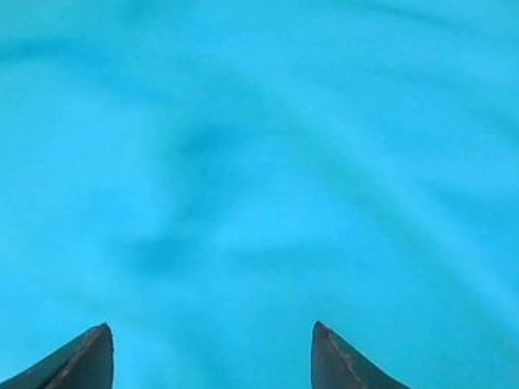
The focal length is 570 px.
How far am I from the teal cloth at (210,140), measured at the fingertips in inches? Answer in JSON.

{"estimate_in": 6.3}

